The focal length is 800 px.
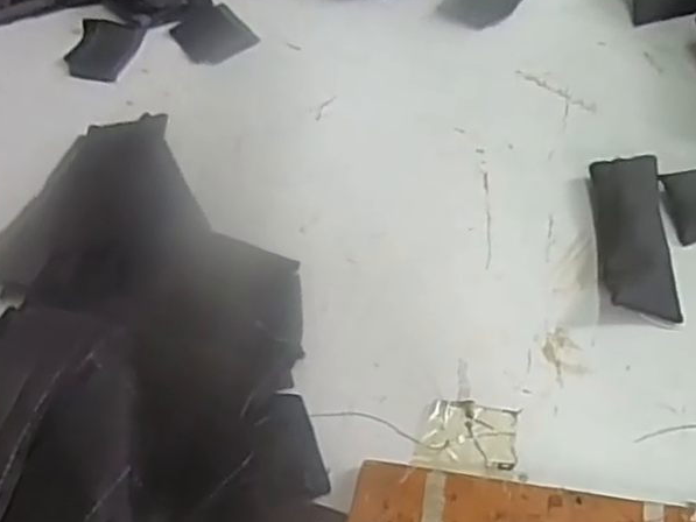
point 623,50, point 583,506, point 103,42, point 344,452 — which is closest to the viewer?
point 583,506

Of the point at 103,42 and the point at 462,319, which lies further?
the point at 103,42

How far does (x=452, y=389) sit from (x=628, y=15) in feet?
1.04

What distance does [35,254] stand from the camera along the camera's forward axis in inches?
19.06

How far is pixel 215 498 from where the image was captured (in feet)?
1.25

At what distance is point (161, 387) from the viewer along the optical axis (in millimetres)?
395

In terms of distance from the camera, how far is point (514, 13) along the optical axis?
573 millimetres

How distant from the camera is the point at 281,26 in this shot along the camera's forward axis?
0.60m

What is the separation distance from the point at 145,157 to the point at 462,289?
222mm

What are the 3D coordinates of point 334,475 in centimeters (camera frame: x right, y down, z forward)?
(-0.6, 10.5, 39.4)

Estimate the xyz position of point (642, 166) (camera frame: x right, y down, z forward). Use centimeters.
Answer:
(17.7, -5.7, 46.4)

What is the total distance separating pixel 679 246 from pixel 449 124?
165mm

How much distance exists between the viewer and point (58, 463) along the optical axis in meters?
0.38

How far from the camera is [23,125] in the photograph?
1.844 ft

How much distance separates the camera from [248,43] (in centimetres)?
59.3

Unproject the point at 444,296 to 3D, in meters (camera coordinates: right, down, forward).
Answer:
(0.056, 0.020, 0.447)

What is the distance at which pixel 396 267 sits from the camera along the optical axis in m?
0.46

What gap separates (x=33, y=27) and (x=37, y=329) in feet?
0.95

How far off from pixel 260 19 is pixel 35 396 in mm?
331

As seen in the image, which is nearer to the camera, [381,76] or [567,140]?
[567,140]

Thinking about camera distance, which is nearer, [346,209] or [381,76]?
[346,209]

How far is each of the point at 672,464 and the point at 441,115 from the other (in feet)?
0.86

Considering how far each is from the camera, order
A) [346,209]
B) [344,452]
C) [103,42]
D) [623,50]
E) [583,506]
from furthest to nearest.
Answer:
1. [103,42]
2. [623,50]
3. [346,209]
4. [344,452]
5. [583,506]
